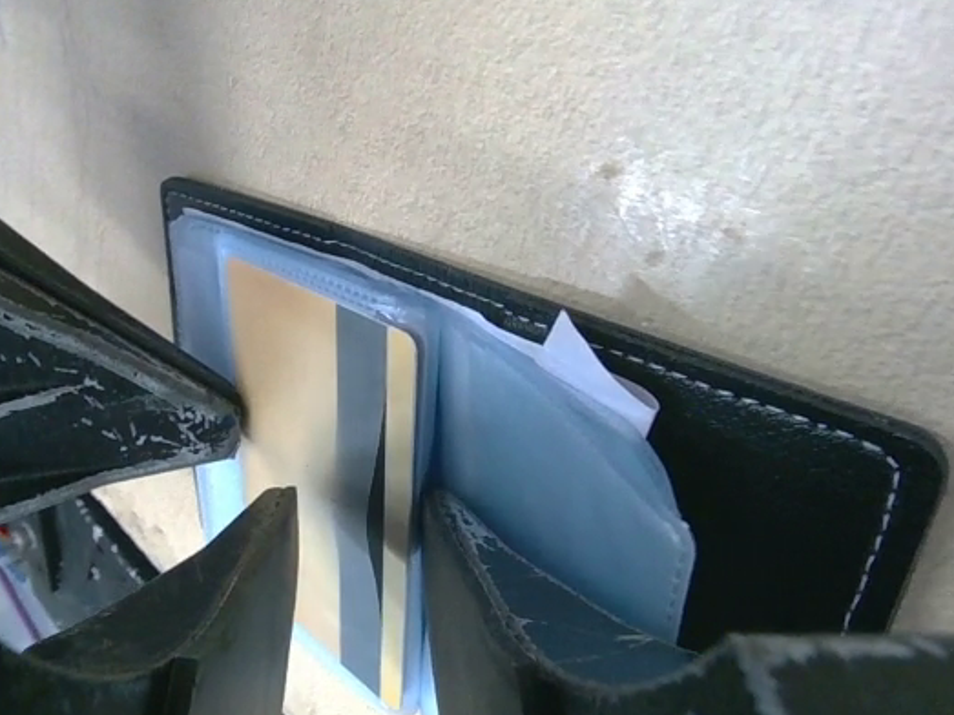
Best lateral move for the gripper to line up with the card holder located at (805, 478): right.
If the card holder located at (805, 478) were picked up and set down at the gold credit card, it would have traveled across the image to the left.
Toward the card holder located at (805, 478), the gold credit card must move in the image in this vertical direction: down.
